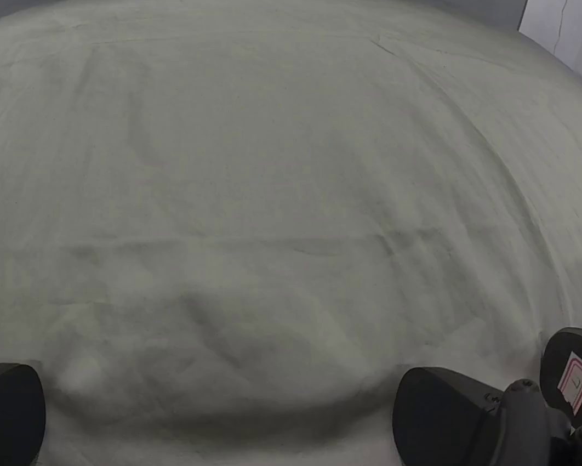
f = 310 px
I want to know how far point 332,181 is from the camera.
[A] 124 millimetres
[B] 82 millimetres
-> A
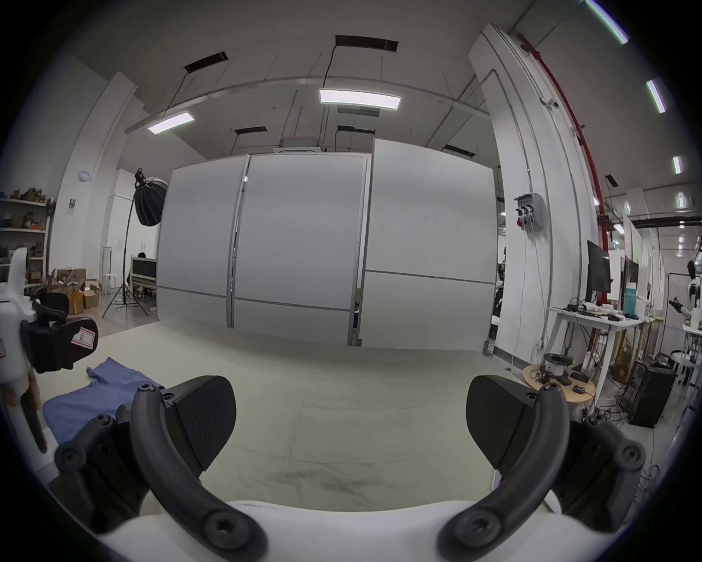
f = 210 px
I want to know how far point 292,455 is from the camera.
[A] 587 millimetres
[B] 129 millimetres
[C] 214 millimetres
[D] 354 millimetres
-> D
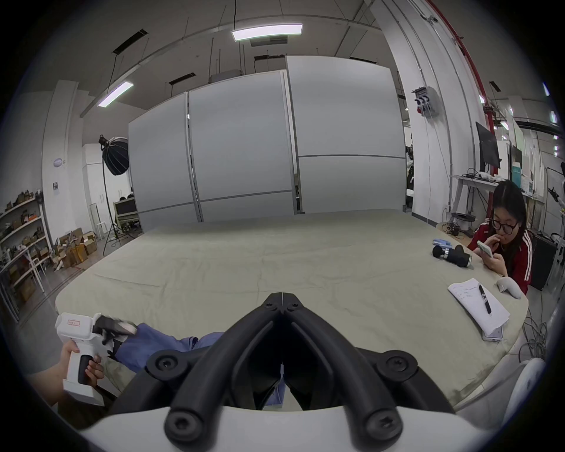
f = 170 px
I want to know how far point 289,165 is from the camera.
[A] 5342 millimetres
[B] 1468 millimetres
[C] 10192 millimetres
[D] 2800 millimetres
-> B
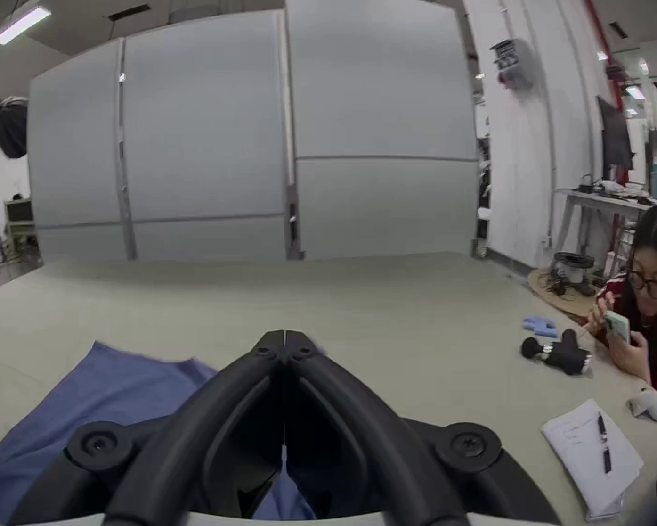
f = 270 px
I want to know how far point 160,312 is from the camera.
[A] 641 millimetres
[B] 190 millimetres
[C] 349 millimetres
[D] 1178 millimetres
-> A
